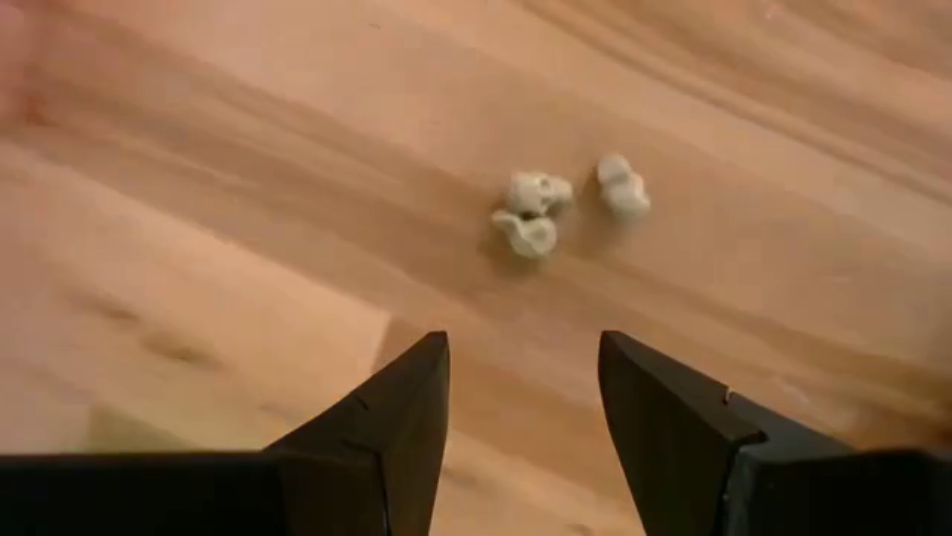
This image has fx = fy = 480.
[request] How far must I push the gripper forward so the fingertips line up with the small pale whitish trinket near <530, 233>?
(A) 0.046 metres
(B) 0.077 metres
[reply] (A)
